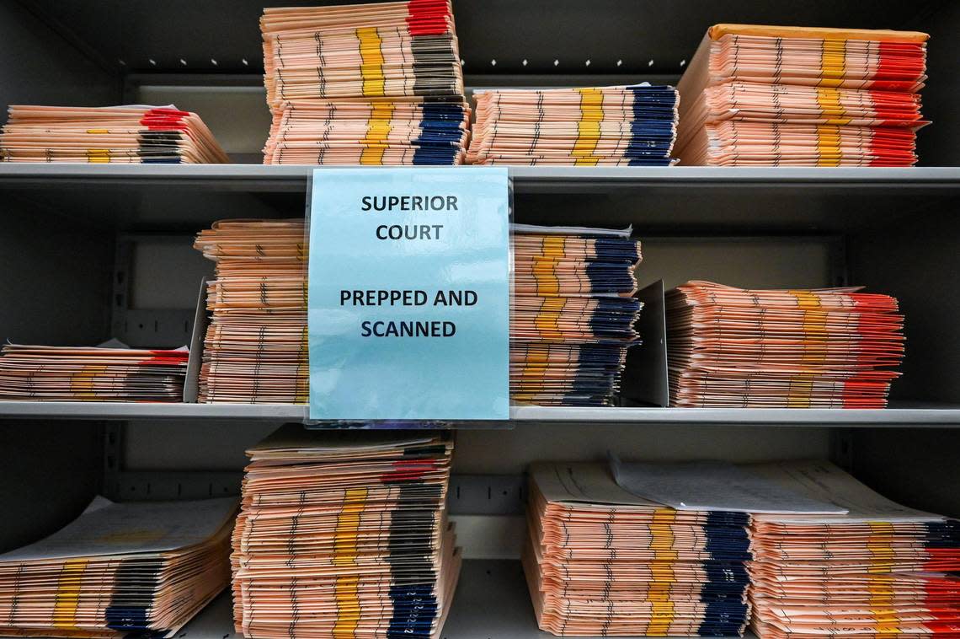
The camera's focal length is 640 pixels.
I need the length of the white paper at (715, 488). In centimetres, please. 30.6
Give me the width of the blue paper sign, please. In centimetres, please. 20.9
Could you tell me how long the bundle of folders at (802, 97) is in the real world? In centimetres, please. 28.2
